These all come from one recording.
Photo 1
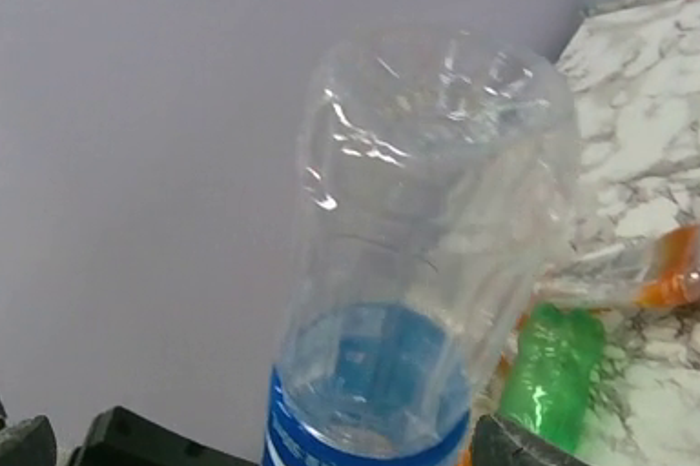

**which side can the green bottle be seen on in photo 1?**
right

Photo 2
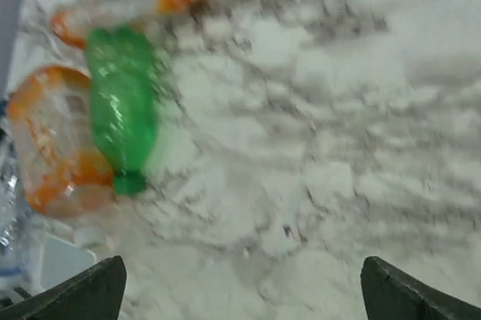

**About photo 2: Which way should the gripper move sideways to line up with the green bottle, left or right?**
left

